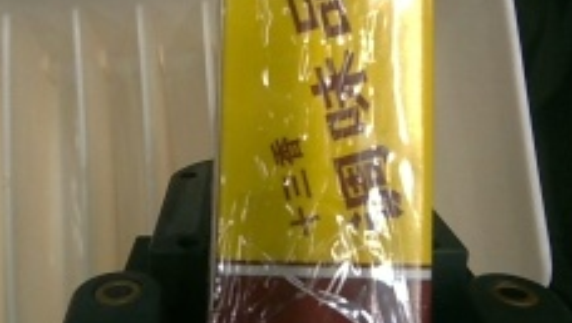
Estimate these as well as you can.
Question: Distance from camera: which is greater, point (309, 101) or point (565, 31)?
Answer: point (565, 31)

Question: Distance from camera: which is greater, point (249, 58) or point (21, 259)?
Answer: point (21, 259)

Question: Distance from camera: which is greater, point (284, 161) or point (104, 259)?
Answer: point (104, 259)

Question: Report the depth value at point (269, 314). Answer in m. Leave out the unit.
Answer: 0.073

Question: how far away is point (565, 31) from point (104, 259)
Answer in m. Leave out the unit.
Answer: 0.302

